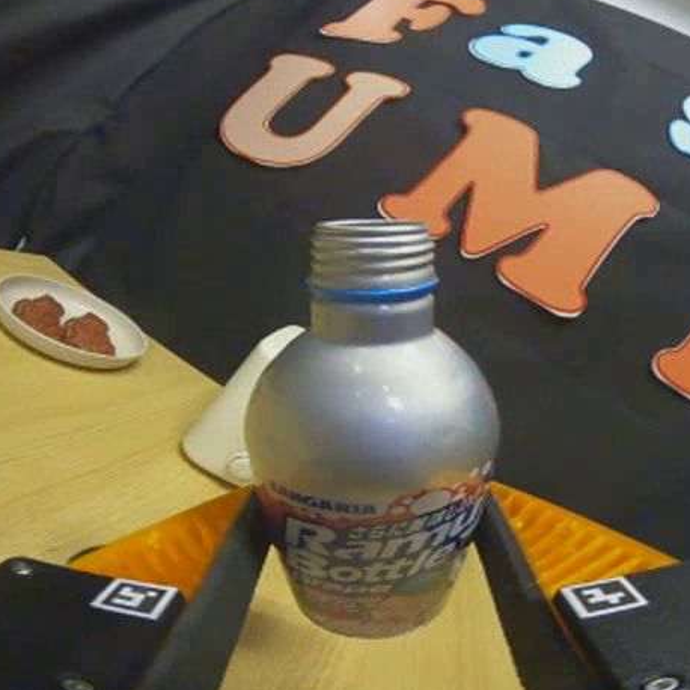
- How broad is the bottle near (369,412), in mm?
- The bottle near (369,412) is approximately 61 mm in width.
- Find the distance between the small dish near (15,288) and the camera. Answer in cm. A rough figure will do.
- The camera is separated from the small dish near (15,288) by 47 cm.
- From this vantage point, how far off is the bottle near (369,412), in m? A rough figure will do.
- The bottle near (369,412) sits 0.10 m from the camera.
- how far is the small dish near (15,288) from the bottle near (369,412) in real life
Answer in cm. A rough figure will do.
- Taking depth into account, the bottle near (369,412) and the small dish near (15,288) are 55 cm apart.
